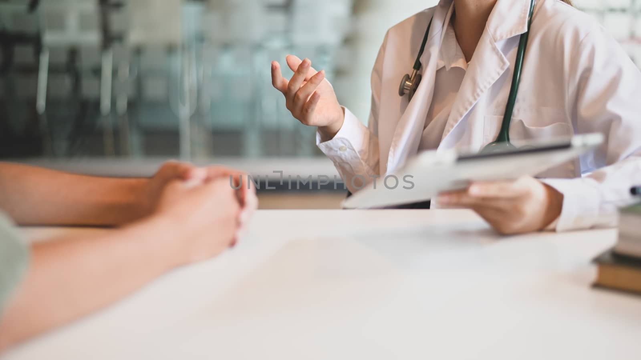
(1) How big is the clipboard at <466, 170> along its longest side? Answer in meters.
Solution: approximately 0.290 meters
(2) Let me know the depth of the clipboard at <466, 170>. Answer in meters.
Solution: approximately 0.692 meters
